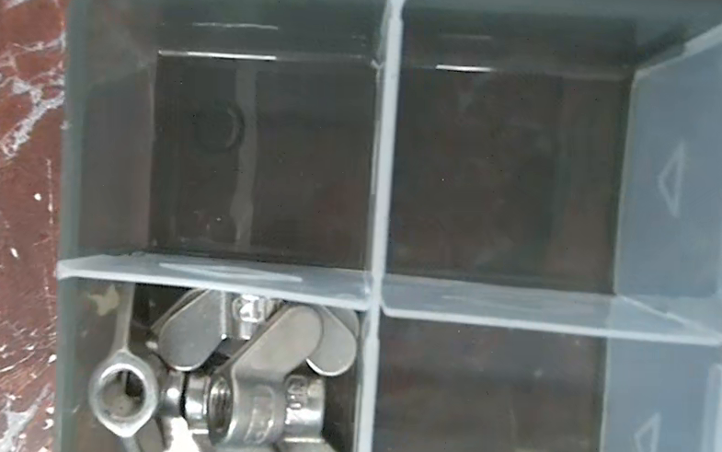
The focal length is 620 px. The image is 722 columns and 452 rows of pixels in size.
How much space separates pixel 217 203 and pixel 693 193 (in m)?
0.125

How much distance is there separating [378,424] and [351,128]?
0.085 meters

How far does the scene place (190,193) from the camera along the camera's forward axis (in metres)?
0.186

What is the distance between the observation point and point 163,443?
0.177 m

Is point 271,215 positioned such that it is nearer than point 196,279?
No

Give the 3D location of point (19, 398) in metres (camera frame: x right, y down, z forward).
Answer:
(-0.112, 0.053, 0.190)

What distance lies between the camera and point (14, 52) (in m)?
0.186

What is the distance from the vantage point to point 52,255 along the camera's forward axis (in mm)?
189

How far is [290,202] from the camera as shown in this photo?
0.188 meters

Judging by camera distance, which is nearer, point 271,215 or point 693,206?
point 693,206

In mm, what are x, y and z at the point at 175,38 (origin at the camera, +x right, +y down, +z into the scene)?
(-56, -52, 180)

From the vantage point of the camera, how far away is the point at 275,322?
0.535 ft

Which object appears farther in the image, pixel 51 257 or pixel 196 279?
pixel 51 257

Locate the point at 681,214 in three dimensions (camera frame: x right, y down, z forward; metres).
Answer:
(0.075, -0.002, 0.160)

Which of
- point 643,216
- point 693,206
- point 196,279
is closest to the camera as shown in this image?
point 196,279

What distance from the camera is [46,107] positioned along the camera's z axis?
0.187 meters

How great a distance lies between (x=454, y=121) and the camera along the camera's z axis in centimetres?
19.0

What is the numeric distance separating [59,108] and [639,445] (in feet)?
0.623

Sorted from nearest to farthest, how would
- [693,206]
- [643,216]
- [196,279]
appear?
[196,279] < [693,206] < [643,216]

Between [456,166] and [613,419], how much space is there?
0.268 ft

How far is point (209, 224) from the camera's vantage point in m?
0.187

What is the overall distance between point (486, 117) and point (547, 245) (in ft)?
0.131
